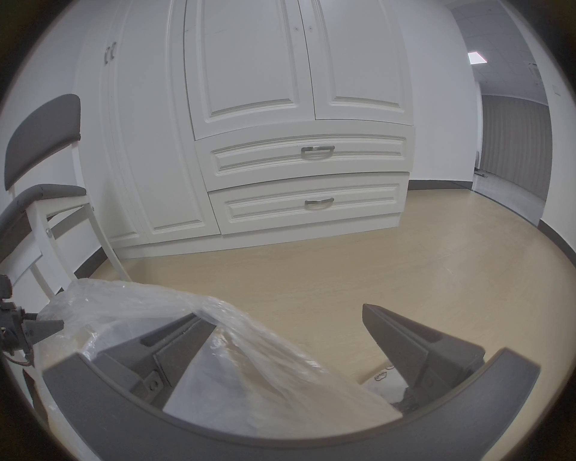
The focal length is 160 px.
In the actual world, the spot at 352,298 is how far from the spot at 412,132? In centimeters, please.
63.2 centimeters
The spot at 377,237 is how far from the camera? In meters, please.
0.612 meters
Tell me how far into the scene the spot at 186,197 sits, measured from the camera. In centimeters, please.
52.0 centimeters
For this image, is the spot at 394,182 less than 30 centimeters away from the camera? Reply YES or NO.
NO
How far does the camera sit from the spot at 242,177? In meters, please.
0.497 meters
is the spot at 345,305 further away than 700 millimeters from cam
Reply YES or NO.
NO
